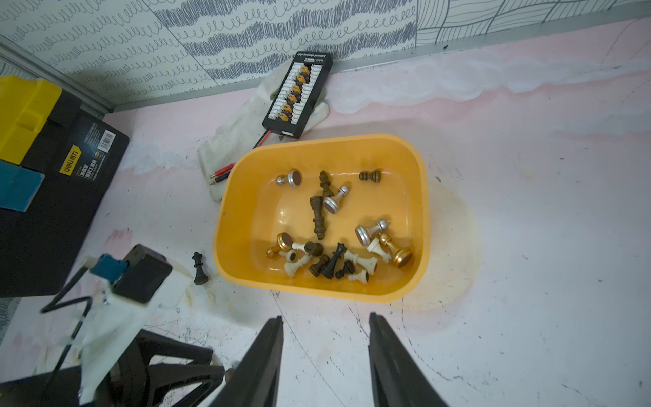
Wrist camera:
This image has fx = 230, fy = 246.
Along the viewing direction, how far away is point (354, 51)? Roughly is fine.
Answer:
The depth is 40 cm.
What is the range offset of point (269, 104) behind point (452, 196)? Roughly is fine.
Answer:
Something like 13 cm.
Where along the depth axis is point (478, 190), counting from the camera? Roughly is fine.
Answer:
About 26 cm.
